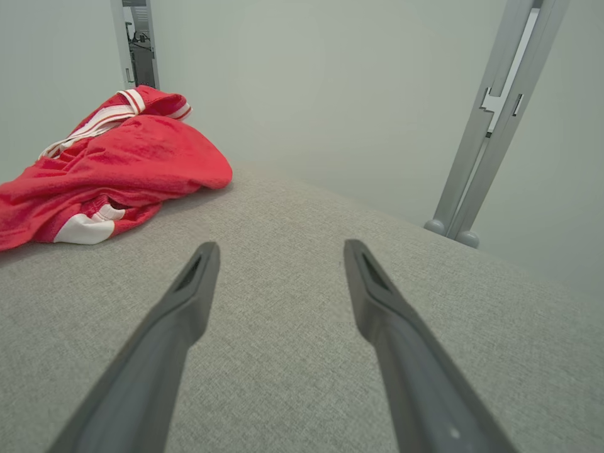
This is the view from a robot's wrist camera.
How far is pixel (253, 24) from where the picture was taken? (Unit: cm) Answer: Looks like 75.7 cm.
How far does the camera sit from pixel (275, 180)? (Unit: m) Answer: I'd say 0.468 m.
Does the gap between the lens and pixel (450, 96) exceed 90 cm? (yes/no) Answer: No.
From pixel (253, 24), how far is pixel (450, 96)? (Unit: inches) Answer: Somewhere around 19.8 in.
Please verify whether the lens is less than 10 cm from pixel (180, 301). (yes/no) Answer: Yes.
